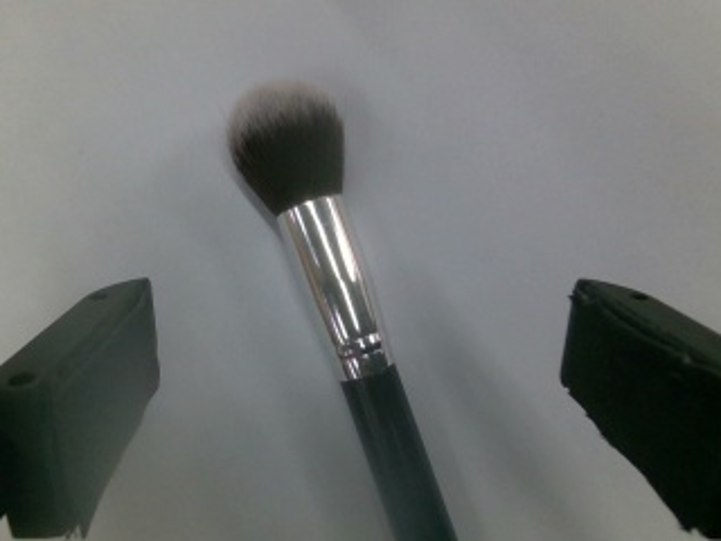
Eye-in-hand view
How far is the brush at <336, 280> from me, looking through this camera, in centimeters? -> 13.7 centimeters.
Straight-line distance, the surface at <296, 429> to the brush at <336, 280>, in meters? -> 0.050 meters.
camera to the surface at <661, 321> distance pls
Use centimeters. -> 8.0 centimeters.
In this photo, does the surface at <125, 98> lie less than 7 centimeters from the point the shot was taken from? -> No.
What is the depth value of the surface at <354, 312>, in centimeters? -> 13.7 centimeters.
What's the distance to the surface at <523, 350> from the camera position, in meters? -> 0.156 meters.
